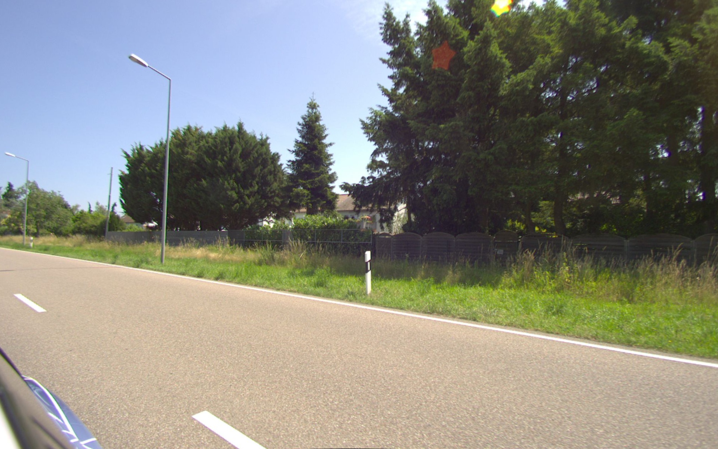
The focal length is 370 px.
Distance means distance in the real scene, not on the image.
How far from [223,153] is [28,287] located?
20.5m

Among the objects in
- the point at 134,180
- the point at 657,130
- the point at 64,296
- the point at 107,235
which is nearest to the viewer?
the point at 64,296

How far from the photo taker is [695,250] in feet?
45.4

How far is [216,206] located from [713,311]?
92.2ft

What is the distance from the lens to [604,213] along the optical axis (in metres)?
14.1

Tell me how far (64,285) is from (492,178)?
13.9m

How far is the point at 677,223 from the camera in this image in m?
13.1

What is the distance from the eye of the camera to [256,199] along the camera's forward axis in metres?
30.1

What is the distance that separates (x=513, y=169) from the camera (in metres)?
12.8

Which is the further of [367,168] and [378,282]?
[367,168]

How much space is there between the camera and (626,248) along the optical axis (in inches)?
546

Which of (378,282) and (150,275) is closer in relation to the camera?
(378,282)

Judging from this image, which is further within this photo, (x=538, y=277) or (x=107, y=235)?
(x=107, y=235)

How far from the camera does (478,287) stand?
10091 millimetres

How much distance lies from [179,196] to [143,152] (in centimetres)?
978

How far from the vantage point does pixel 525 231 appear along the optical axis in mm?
17305

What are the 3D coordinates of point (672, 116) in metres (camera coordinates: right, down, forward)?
(9.11, -2.95, 10.66)

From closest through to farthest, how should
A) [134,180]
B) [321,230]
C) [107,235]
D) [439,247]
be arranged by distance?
1. [439,247]
2. [321,230]
3. [134,180]
4. [107,235]

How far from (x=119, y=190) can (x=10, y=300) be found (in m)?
36.5

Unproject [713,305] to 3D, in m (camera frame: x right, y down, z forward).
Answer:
(6.75, 1.49, 6.99)

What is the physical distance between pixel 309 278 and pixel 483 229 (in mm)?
9482

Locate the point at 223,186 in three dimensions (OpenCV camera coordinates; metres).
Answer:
(-10.05, -2.74, 28.78)

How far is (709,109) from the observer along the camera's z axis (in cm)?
1051
